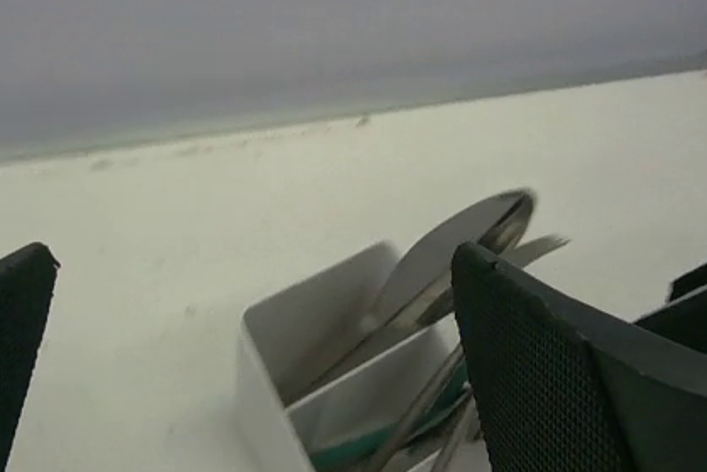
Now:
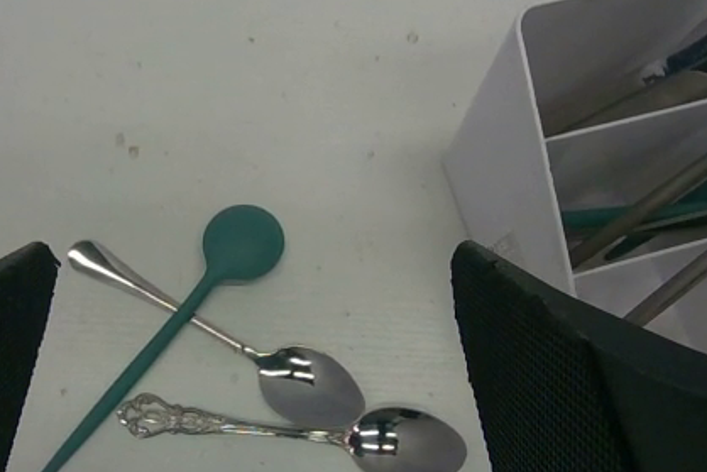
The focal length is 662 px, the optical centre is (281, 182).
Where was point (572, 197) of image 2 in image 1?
[341, 430]
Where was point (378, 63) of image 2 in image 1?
[164, 340]
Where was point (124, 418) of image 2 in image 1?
out of view
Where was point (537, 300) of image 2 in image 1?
on the gripper
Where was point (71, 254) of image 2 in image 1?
out of view
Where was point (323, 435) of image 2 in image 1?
out of view
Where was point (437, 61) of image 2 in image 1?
[215, 327]
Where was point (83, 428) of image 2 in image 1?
out of view
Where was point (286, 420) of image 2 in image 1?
out of view
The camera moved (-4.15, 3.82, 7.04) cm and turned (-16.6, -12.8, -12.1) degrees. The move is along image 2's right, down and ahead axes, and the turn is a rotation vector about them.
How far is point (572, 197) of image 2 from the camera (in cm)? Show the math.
Match in image 1: (341, 430)
Lens distortion: small
Corrected for the turn = (341, 430) rotated by (16.6, 12.8, 12.1) degrees = (453, 255)
Shift in x = 453 - 572 = -119 px
Pixels from centre = 453 - 281 = 172 px
Depth = (focal length * move right - pixels from centre * move ahead) / shift = (662 * (-4.15) - 172 * 7.04) / (-119) = (-2747.3 - 1210.88) / (-119) = -3958.18 / (-119) = 33.3 cm
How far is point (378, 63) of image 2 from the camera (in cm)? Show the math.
Match in image 1: (164, 340)
Lens distortion: small
Corrected for the turn = (164, 340) rotated by (16.6, 12.8, 12.1) degrees = (305, 133)
Shift in x = 305 - 378 = -73 px
Pixels from centre = 305 - 281 = 24 px
Depth = (focal length * move right - pixels from centre * move ahead) / shift = (662 * (-4.15) - 24 * 7.04) / (-73) = (-2747.3 - 168.96) / (-73) = -2916.26 / (-73) = 39.9 cm
